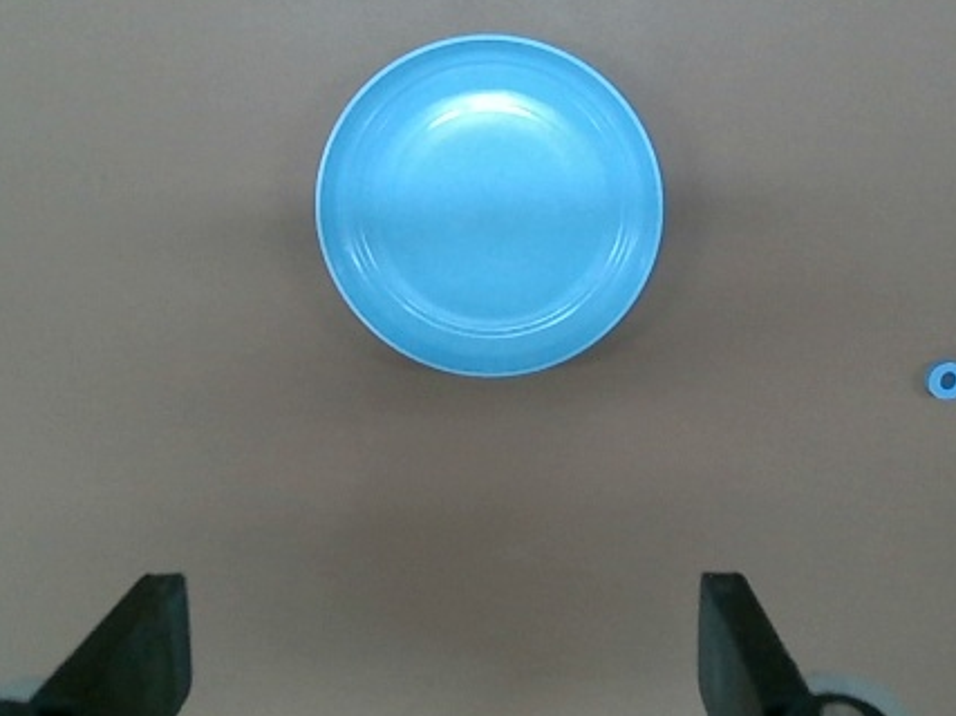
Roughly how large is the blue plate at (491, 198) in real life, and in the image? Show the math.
Physical span ≈ 19.7 cm
Edges: (316, 205), (661, 205)
Apparent span = 661 − 316 = 345 px
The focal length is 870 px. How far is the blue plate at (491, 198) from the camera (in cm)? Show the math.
Depth = focal length × physical span ÷ apparent span = 870 × 19.7 ÷ 345 = 49.7 cm
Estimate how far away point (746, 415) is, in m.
0.548
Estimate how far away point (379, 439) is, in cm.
55.4
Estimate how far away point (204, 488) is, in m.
0.563
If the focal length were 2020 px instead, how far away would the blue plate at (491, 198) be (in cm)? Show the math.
Depth = focal length × physical span ÷ apparent span = 2020 × 19.7 ÷ 345 = 115.3 cm
